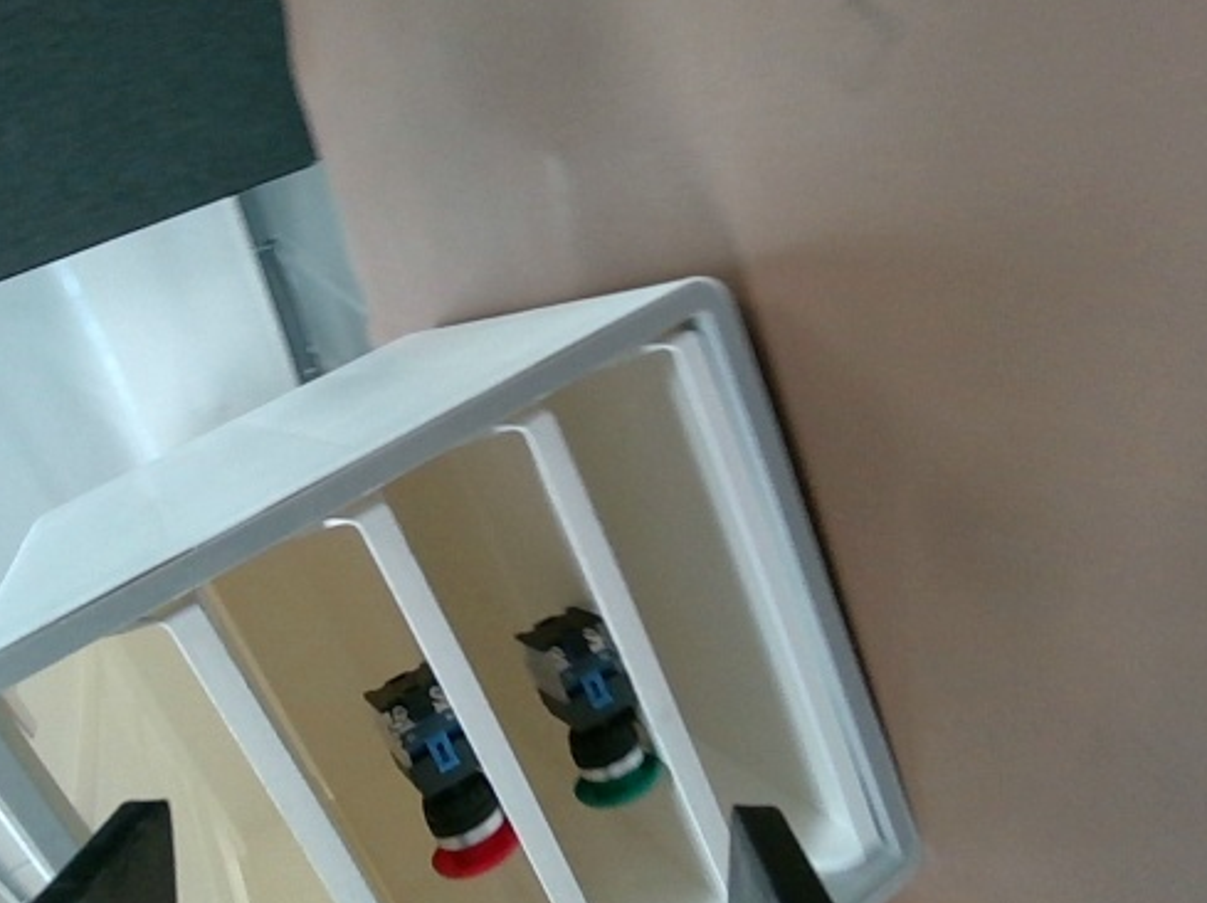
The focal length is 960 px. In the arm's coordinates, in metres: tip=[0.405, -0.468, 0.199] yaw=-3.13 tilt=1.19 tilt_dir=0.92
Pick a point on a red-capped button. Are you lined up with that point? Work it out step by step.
Red-capped button: at (457, 800)
Where the gripper would land if lowered straight down: (1150, 378)
Offset right in the picture ≈ -0.075 m
Offset up in the picture ≈ -0.191 m
Picture right, in the arm's axes = (cos(yaw), sin(yaw)) = (cos(-3.13), sin(-3.13)) = (-1.000, -0.012)
Picture up, in the arm's axes = (-sin(yaw), cos(yaw)) = (0.012, -1.000)
Move = offset right × picture right + offset up × picture up = -0.075 × (-1.000, -0.012) + (-0.191) × (0.012, -1.000) = (0.073, 0.192) m
Target = tip + move = (0.405, -0.468) + (0.073, 0.192) = (0.478, -0.276) m
Distance to move = √(0.073² + 0.192²) = 0.205 m
Lined up (within 0.02 m)? 0.205 ≥ 0.02, so no
